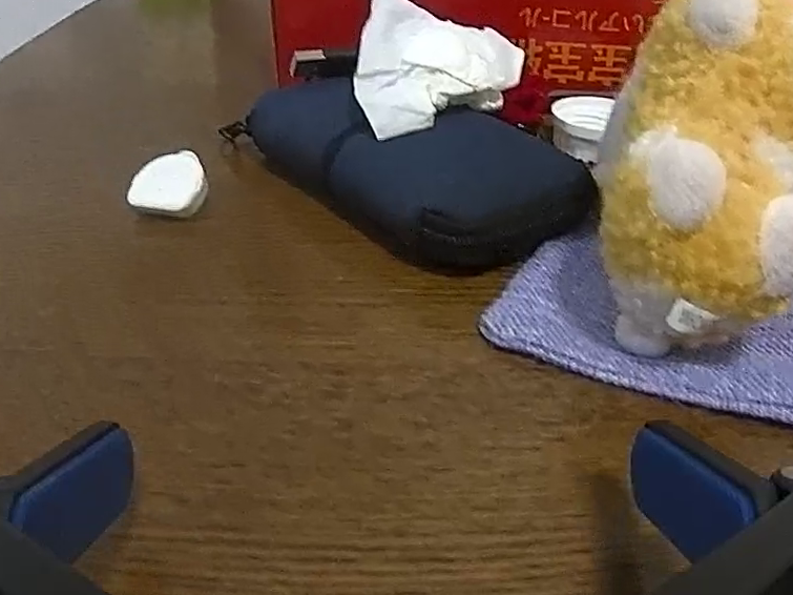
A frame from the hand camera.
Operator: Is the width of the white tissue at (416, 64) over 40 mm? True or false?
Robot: True.
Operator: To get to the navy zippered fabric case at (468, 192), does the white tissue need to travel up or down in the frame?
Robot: Down.
